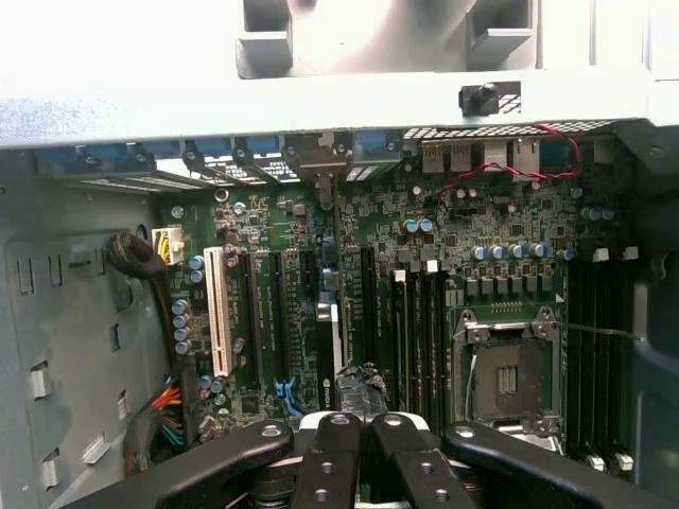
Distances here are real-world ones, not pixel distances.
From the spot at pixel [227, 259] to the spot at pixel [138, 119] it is 6.2 inches.
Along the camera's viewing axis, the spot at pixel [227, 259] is 11.0 inches out.
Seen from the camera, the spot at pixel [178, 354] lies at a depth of 11.2 inches.
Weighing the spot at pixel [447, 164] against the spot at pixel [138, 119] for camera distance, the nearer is the spot at pixel [138, 119].
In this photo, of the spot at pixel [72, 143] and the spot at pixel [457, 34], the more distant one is the spot at pixel [457, 34].
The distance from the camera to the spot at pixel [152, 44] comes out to 11.1 inches.
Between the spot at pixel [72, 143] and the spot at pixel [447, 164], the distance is 8.3 inches.
